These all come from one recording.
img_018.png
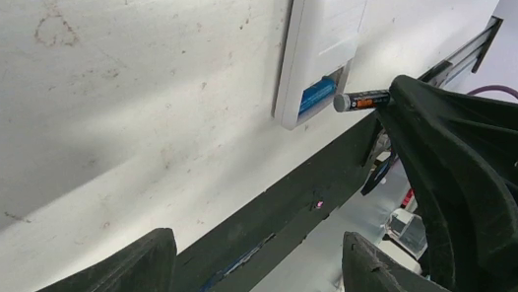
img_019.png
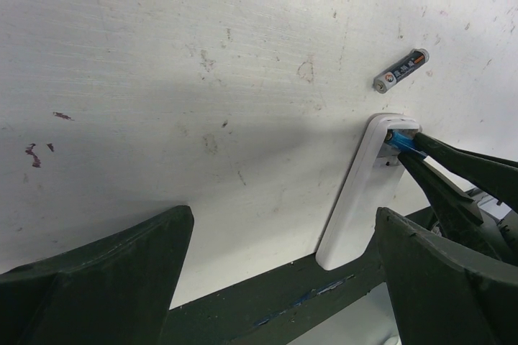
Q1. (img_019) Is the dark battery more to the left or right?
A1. right

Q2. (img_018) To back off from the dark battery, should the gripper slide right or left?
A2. left

